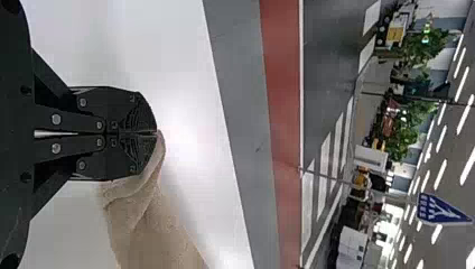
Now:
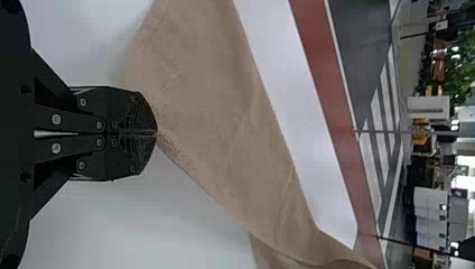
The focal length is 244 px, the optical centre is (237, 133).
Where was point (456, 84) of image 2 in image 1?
[397, 143]
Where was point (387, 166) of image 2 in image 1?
[323, 203]
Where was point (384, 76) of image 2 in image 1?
[340, 123]
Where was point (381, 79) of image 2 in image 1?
[336, 124]
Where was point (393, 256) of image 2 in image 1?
out of view
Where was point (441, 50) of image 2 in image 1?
[394, 110]
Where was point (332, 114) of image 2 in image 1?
[281, 150]
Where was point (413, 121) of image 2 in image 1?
[356, 167]
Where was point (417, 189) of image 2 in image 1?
[344, 229]
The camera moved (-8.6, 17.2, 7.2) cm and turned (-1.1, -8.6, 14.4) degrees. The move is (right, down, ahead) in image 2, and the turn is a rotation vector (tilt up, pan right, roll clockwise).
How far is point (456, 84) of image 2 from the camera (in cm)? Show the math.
Same point in image 1: (397, 143)
Lens distortion: small
Without the rotation = (397, 143) rotated by (1.1, 8.6, -14.4) degrees = (452, 89)
Parallax in y = 89 - 84 = 5 px, too small to triangulate
Estimated depth ≈ 844.4 cm
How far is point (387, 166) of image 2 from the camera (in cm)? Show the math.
Same point in image 1: (323, 203)
Lens distortion: small
Without the rotation = (323, 203) rotated by (1.1, 8.6, -14.4) degrees = (382, 173)
Parallax in y = 173 - 166 = 7 px, too small to triangulate
Estimated depth ≈ 537.6 cm
